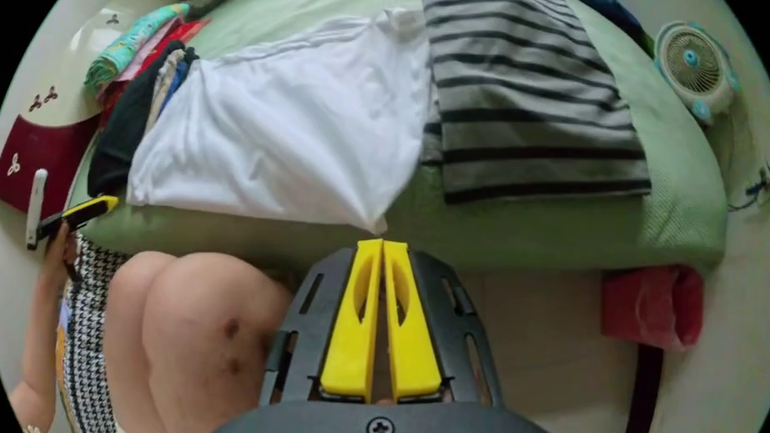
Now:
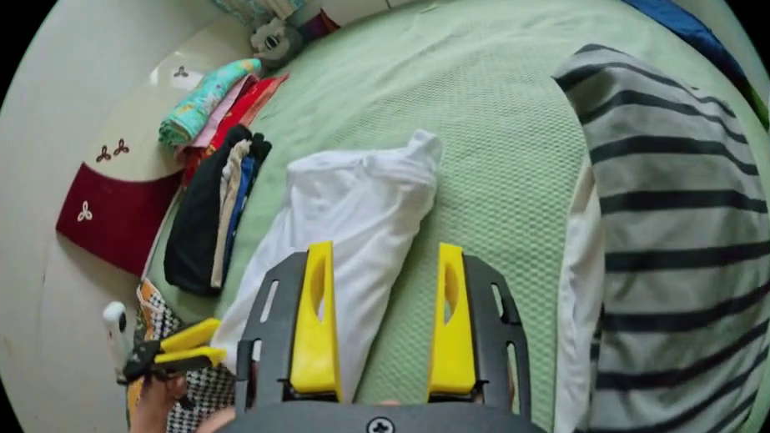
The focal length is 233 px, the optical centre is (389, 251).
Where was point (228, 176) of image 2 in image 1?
[164, 74]
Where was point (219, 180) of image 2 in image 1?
[155, 78]
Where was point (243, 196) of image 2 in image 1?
[173, 90]
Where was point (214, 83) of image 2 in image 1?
[146, 23]
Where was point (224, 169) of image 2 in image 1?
[161, 69]
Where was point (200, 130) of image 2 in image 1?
[127, 65]
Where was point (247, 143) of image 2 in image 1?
[182, 52]
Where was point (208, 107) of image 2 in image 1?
[138, 44]
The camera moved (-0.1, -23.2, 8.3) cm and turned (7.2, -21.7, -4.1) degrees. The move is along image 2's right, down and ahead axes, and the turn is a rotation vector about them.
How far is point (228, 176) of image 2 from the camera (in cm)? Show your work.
Match in image 1: (164, 74)
Lens distortion: too large to triangulate
Depth ≈ 42.1 cm
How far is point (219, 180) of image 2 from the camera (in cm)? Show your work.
Match in image 1: (155, 78)
Lens distortion: too large to triangulate
Depth ≈ 41.3 cm
